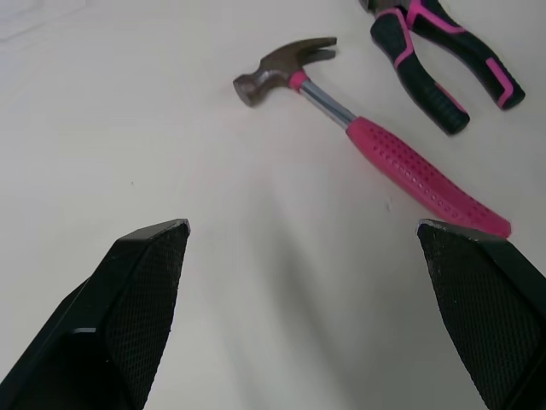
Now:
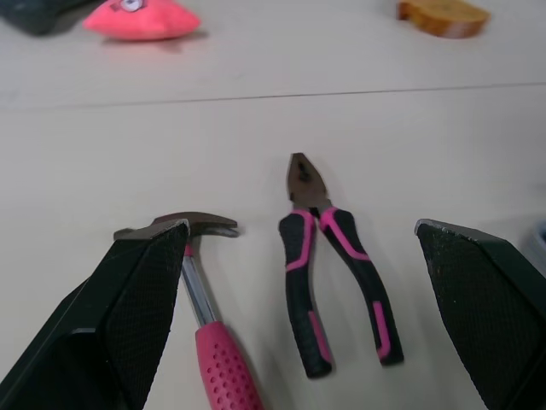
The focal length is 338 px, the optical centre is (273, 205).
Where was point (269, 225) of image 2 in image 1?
[360, 39]
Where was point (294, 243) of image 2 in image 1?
[395, 38]
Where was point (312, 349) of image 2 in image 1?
[448, 110]
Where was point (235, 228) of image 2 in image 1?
[334, 46]
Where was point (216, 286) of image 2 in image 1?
[341, 95]
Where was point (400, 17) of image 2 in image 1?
out of view
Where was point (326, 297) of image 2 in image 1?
[438, 74]
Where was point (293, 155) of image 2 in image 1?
out of view
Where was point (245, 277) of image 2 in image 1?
[361, 81]
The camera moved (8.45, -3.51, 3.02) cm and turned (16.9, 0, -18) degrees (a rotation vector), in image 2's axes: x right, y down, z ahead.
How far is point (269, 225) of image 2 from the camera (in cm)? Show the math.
Match in image 1: (360, 39)
Lens distortion: small
With the camera's turn undone = (360, 39) rotated by (-16.9, 0, 18) degrees = (382, 179)
Disparity in x = 382 − 269 = 113 px
Pixels from centre = 382 − 273 = 109 px
Depth = (focal length × move right − pixels from centre × move ahead) ÷ disparity = (338 × 8.45 − 109 × 3.02) ÷ 113 = (2856.1 − 329.18) ÷ 113 = 2526.92 ÷ 113 = 22.4 cm
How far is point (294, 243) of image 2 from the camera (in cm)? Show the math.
Match in image 1: (395, 38)
Lens distortion: small
With the camera's turn undone = (395, 38) rotated by (-16.9, 0, 18) degrees = (413, 188)
Disparity in x = 413 − 294 = 119 px
Pixels from centre = 413 − 273 = 140 px
Depth = (focal length × move right − pixels from centre × move ahead) ÷ disparity = (338 × 8.45 − 140 × 3.02) ÷ 119 = (2856.1 − 422.8) ÷ 119 = 2433.3 ÷ 119 = 20.4 cm
